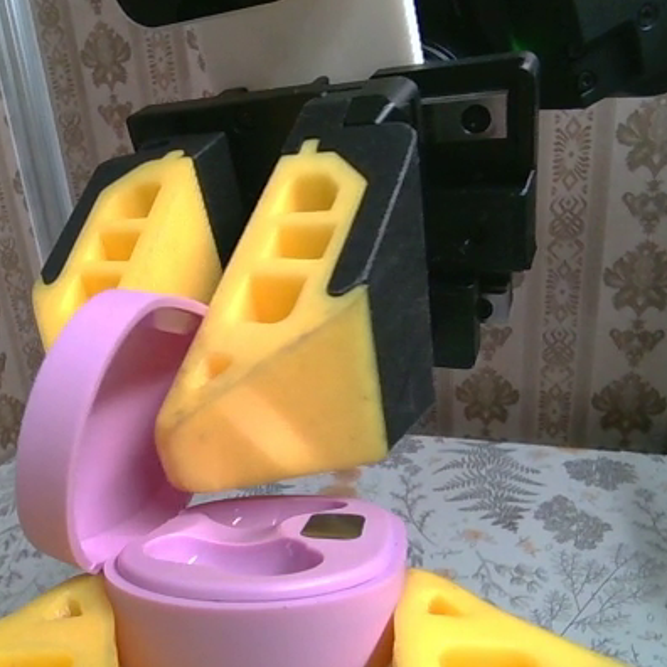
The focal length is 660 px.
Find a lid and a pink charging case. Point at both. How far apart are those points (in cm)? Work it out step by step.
Lid: pixel (95, 490), depth ≈ 9.2 cm
Pink charging case: pixel (253, 602), depth ≈ 7.0 cm
Difference in the image plane ≈ 2.3 cm
Depth difference = 9.2 − 7.0 = 2.2 cm
Straight-line distance = √(difference in the image plane² + depth difference²) = √(2.3² + 2.2²) = 3.2 cm
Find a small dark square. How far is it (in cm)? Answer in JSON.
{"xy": [324, 526], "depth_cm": 9.0}
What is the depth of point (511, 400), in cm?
72.8
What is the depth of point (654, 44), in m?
0.189
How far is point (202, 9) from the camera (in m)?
0.131
